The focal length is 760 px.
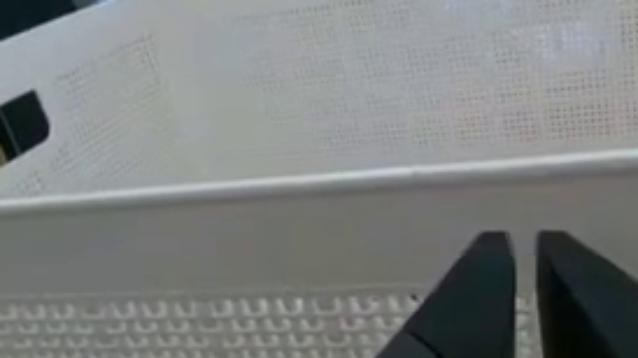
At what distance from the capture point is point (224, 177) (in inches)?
18.91

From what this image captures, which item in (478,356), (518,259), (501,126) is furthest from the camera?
(501,126)

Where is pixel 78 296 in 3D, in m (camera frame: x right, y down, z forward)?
(-0.051, 0.025, 0.175)

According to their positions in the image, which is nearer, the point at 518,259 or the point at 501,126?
the point at 518,259

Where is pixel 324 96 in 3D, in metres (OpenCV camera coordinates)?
(0.005, -0.048, 0.439)

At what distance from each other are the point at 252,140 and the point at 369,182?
338 mm

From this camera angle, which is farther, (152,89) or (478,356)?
(152,89)

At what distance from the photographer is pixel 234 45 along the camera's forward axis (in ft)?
1.484

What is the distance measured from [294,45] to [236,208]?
302mm

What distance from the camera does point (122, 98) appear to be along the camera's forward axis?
1.444ft

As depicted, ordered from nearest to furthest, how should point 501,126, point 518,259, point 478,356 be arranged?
point 478,356
point 518,259
point 501,126

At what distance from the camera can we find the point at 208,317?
16.5 centimetres

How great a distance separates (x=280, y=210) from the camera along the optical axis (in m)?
0.142

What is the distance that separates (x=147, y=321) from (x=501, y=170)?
8.8 centimetres

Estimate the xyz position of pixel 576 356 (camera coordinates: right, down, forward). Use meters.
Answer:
(0.028, 0.020, 0.081)

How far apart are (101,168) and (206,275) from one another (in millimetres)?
277

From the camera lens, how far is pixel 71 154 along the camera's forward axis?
1.327 ft

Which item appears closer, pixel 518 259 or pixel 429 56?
pixel 518 259

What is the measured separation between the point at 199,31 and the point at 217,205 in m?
0.329

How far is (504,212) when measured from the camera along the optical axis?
12.6 centimetres

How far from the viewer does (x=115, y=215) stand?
0.514 feet

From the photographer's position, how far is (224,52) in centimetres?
45.6

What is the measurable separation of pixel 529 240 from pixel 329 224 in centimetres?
3.6
